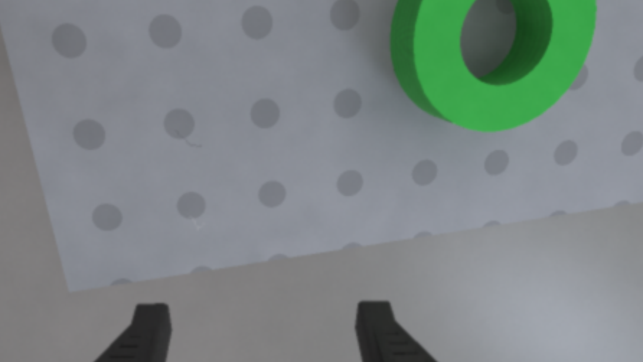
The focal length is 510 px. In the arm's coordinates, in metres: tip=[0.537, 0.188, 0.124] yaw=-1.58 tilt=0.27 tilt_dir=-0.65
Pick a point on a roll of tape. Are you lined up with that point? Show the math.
Roll of tape: pixel (539, 39)
Spot straight below the gripper: (239, 238)
Error right in the image: about 0.101 m
Error up in the image: about 0.070 m
Image right, in the arm's axes = (cos(yaw), sin(yaw)) = (cos(-1.58), sin(-1.58)) = (-0.009, -1.000)
Image up, in the arm's axes = (-sin(yaw), cos(yaw)) = (1.000, -0.009)
Move = error right * image right + error up * image up = 0.101 * (-0.009, -1.000) + 0.070 * (1.000, -0.009) = (0.069, -0.102) m
Target = tip + move = (0.537, 0.188) + (0.069, -0.102) = (0.606, 0.086) m
Distance to move = sqrt(0.069^2 + (-0.102)^2) = 0.123 m
Lined up (within 0.02 m)? 0.123 >= 0.02, so no
